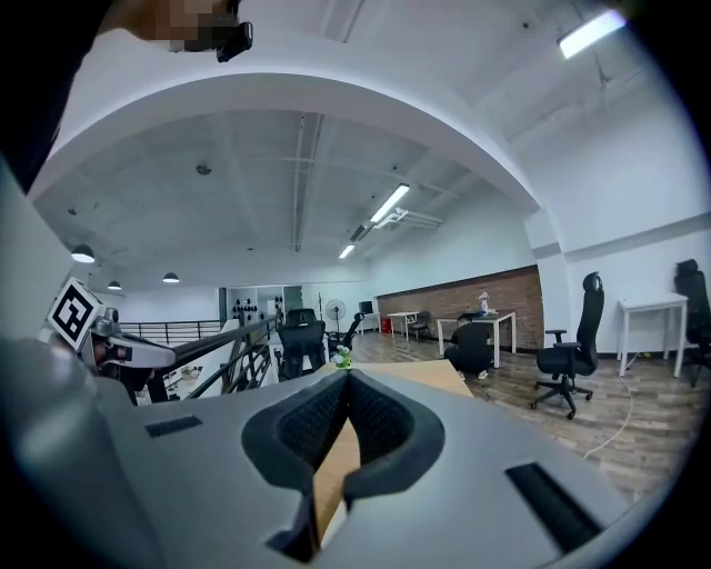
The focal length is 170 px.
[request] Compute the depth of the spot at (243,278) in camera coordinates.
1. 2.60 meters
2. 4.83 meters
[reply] 2
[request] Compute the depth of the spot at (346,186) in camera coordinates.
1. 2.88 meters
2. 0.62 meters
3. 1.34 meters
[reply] 1
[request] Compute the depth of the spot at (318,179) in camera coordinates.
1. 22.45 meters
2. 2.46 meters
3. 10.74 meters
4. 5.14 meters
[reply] 2
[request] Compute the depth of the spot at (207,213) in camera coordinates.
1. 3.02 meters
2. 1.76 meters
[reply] 1
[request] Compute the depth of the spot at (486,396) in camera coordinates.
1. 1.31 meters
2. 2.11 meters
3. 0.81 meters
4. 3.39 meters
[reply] 1
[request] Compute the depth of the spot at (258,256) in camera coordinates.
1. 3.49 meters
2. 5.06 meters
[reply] 2
